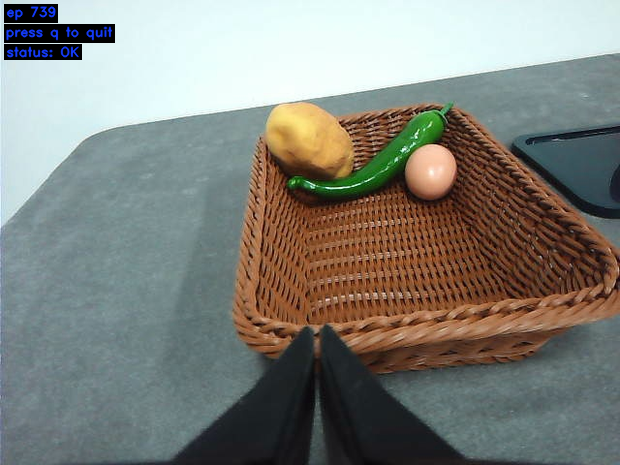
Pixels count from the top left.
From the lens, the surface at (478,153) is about 35.3 cm away.
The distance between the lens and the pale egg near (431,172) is 36.0 cm.
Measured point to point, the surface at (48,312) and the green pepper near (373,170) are 28.2 cm apart.
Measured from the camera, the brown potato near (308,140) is 35.6 cm away.
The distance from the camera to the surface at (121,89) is 65.8 cm.
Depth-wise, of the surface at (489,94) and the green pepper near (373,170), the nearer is the green pepper near (373,170).
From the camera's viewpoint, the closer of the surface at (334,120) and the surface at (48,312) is the surface at (48,312).
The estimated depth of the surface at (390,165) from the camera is 39.1 cm.
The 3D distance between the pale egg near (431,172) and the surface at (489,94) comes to 34.1 cm.
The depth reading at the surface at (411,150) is 39.1 cm.
